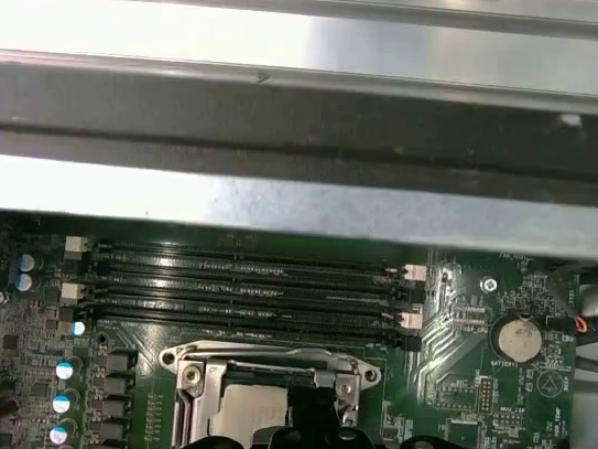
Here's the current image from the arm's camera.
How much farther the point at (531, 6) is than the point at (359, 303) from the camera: 1.6 in.
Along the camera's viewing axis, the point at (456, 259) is 8.1 in out.
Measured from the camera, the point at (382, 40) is 9.4 in away.
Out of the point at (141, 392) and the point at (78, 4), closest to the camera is the point at (141, 392).
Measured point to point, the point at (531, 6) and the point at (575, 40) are 1.2 in apart.
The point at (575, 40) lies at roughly 9.5 in from the camera.
